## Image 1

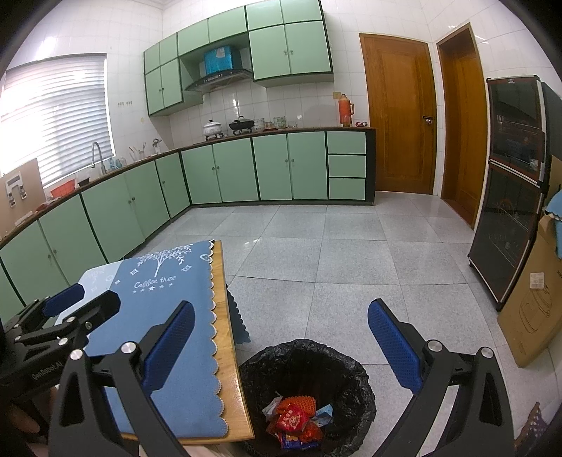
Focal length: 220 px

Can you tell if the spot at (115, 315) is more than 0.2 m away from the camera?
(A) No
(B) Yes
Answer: B
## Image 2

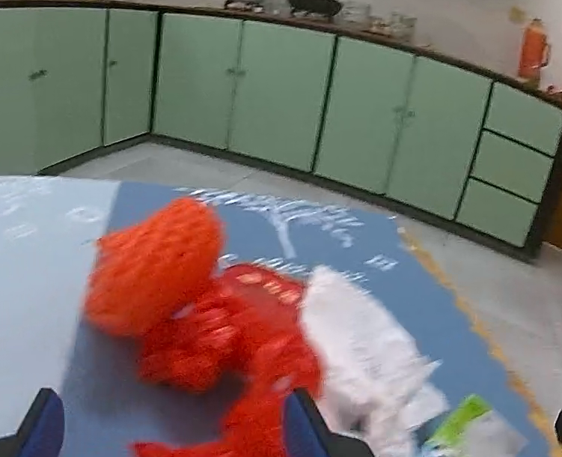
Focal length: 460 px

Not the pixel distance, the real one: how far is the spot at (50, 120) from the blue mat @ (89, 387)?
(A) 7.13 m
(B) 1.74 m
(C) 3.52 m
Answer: B
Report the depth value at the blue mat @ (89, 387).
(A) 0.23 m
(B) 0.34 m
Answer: A
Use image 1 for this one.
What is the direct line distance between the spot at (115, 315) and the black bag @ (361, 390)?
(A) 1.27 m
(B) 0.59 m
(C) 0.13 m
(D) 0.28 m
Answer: B
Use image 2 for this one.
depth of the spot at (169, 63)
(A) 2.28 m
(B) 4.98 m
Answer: A
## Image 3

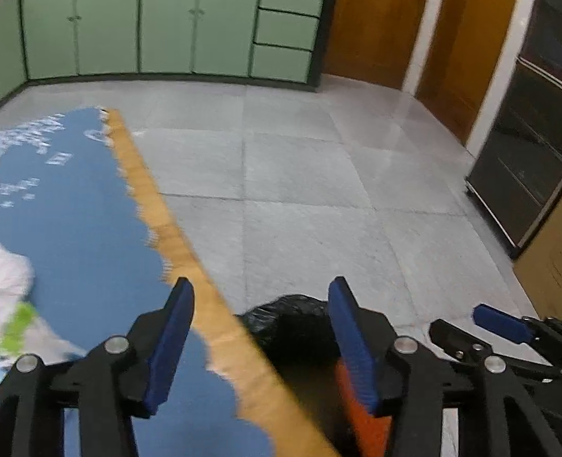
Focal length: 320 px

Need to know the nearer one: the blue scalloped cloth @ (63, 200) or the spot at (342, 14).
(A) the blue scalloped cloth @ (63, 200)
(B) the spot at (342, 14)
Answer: A
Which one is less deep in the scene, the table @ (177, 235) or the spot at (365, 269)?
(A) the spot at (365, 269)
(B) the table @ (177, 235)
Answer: B
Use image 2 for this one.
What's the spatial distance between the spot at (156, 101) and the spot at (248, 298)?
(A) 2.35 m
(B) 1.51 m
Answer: A
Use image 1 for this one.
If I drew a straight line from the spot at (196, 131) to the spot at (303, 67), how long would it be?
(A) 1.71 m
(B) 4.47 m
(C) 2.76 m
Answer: A
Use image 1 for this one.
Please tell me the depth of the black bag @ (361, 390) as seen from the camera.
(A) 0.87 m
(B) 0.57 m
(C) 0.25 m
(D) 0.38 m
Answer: D
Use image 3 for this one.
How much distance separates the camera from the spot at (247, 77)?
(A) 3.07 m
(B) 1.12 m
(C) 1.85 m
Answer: C
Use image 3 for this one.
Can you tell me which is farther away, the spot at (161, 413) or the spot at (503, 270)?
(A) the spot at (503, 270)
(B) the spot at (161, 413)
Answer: A
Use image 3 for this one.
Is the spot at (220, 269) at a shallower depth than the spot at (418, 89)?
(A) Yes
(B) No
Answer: A
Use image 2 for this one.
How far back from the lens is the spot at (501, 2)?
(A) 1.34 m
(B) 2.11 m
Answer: B
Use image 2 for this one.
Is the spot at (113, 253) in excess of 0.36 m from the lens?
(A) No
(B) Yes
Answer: A
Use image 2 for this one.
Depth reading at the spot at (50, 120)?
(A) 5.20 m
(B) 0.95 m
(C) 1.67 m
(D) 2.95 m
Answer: C
